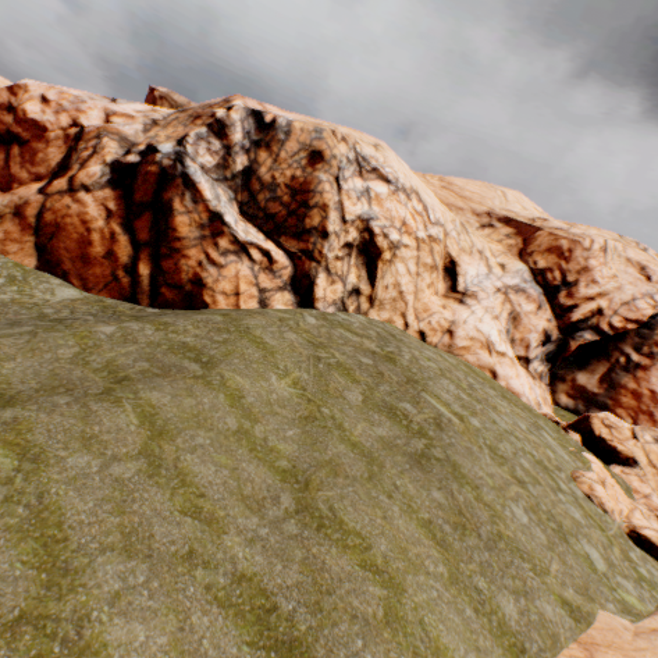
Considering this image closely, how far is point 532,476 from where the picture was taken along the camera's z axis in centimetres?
1832

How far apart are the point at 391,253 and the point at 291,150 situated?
8.75 metres

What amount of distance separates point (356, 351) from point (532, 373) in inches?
828

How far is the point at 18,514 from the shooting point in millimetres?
8407

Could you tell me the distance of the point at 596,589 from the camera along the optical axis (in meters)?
14.6

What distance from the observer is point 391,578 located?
1043 cm

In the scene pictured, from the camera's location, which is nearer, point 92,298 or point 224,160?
point 92,298

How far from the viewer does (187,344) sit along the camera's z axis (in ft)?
57.3

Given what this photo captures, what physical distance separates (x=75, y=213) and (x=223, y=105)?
1141cm

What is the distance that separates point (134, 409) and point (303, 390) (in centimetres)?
669

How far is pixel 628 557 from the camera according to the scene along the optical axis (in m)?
17.6

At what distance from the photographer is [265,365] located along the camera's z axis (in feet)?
57.3

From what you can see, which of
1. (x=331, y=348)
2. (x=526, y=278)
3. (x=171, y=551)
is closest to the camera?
(x=171, y=551)

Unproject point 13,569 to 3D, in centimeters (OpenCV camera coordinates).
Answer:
(-550, 417, 742)

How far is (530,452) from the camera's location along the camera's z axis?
798 inches

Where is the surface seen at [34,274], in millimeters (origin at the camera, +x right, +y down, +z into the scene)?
(-16633, -3085, 23728)

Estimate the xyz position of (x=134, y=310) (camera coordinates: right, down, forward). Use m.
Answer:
(-10.36, -0.99, 22.79)

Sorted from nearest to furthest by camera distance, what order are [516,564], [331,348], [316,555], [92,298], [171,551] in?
[171,551]
[316,555]
[516,564]
[331,348]
[92,298]

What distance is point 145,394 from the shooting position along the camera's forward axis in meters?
13.4

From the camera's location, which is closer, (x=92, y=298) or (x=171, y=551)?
(x=171, y=551)

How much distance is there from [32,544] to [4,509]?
3.56ft

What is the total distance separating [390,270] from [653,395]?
2604 centimetres

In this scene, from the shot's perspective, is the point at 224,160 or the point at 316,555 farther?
the point at 224,160
